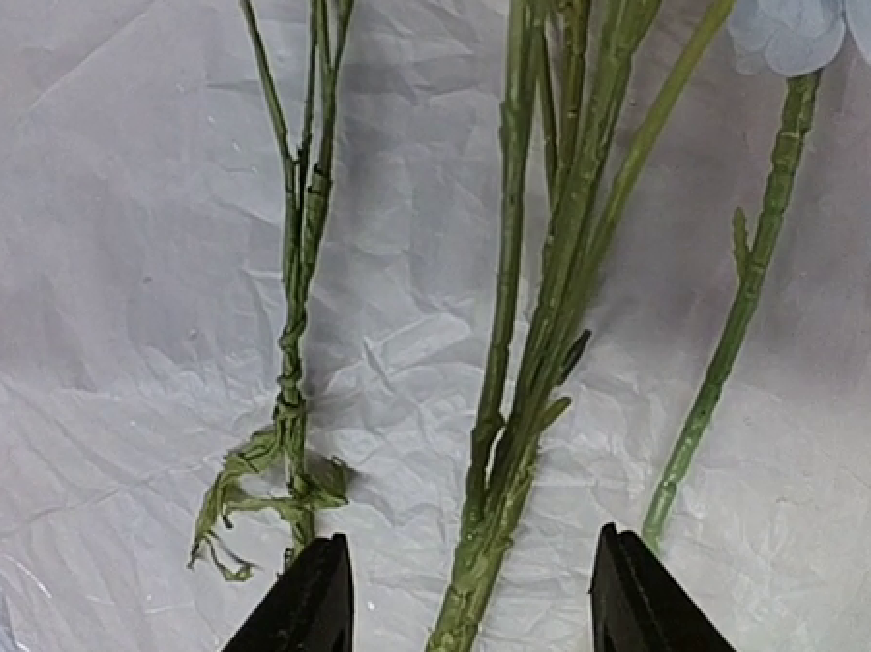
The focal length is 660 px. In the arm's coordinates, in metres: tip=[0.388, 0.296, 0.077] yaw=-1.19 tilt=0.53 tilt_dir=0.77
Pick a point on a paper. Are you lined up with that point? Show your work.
Paper: at (60, 169)
Where the gripper would land: (524, 455)
Offset right in the image: about -0.149 m
Offset up in the image: about 0.080 m
Image right, in the arm's axes = (cos(yaw), sin(yaw)) = (cos(-1.19), sin(-1.19)) = (0.372, -0.928)
Image up, in the arm's axes = (-sin(yaw), cos(yaw)) = (0.928, 0.372)
Move = offset right * image right + offset up * image up = -0.149 * (0.372, -0.928) + 0.080 * (0.928, 0.372) = (0.019, 0.168) m
Goal = tip + move = (0.388, 0.296) + (0.019, 0.168) = (0.407, 0.464) m
Distance to move = sqrt(0.019^2 + 0.168^2) = 0.169 m
Lined up (within 0.02 m)? 0.169 >= 0.02, so no
